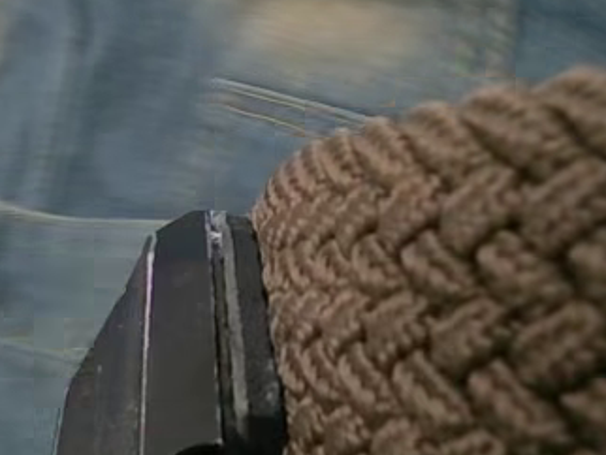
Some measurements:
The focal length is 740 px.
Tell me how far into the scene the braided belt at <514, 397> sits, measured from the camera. The depth is 57 millimeters.
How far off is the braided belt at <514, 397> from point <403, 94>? My estimate is 135 millimeters.
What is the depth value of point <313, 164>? Roughly 74 millimeters from the viewpoint.
